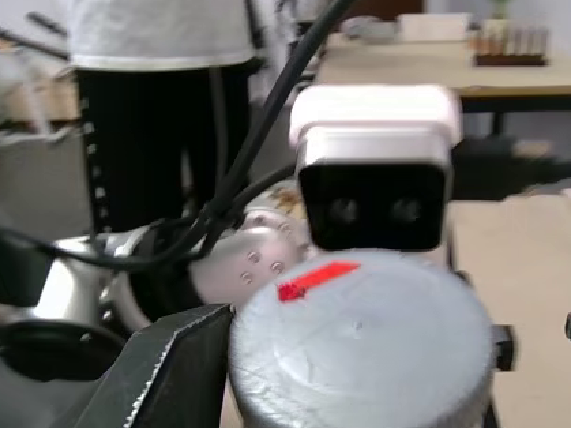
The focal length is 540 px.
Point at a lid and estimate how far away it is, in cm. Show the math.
Location: (361, 372)
Edges: (229, 363), (492, 363)
Size in the image = 492 - 229 = 263 px
Actual size ≈ 4.3 cm
Depth = focal length × actual size / size in the image = 540 × 4.3 / 263 = 8.8 cm
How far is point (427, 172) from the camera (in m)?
0.14
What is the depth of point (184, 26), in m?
0.98
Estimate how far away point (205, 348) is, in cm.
8.3
